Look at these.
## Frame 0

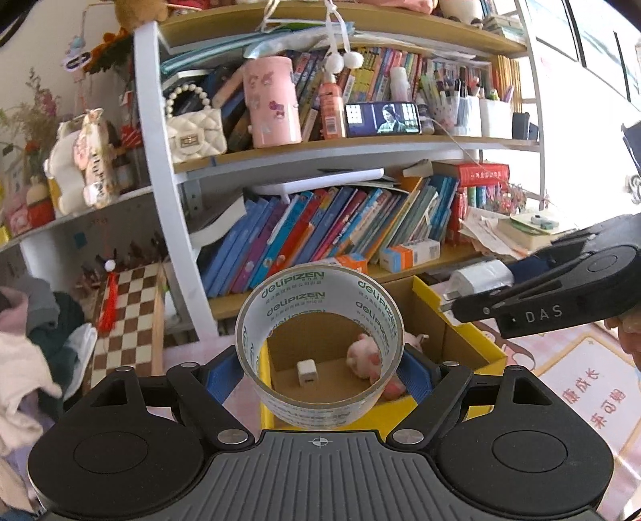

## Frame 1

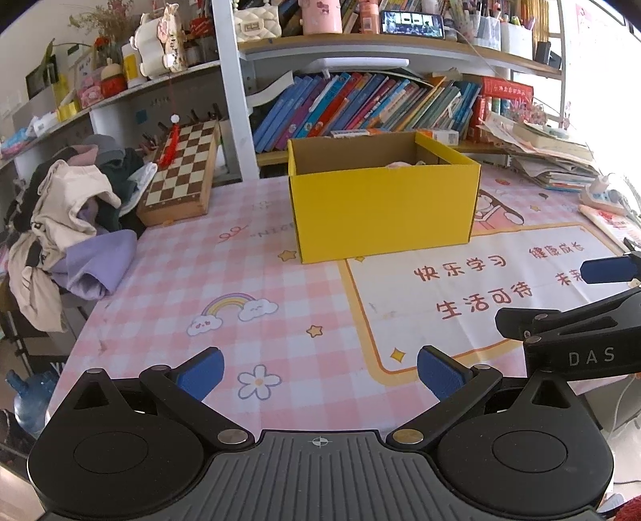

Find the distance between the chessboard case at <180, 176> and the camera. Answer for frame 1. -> Approximately 53.1 centimetres.
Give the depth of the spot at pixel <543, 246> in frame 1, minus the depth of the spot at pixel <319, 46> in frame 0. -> -9.1 centimetres.
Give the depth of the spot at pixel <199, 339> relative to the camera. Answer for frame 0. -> Approximately 54.5 centimetres.
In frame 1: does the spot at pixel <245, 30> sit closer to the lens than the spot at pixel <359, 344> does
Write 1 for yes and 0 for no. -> 0
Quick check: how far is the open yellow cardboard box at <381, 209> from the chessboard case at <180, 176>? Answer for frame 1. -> Approximately 41.5 centimetres.
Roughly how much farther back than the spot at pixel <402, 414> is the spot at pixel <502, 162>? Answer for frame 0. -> Approximately 55.8 centimetres.
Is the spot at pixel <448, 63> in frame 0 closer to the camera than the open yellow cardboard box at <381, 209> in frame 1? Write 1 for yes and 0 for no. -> 0
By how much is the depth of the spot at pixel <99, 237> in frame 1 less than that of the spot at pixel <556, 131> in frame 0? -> 20.9 centimetres.
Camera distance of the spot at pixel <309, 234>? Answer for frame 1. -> Approximately 35.7 centimetres.
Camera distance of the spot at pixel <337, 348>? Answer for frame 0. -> Approximately 44.9 centimetres.
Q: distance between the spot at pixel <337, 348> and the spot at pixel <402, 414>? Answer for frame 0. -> Approximately 22.0 centimetres.
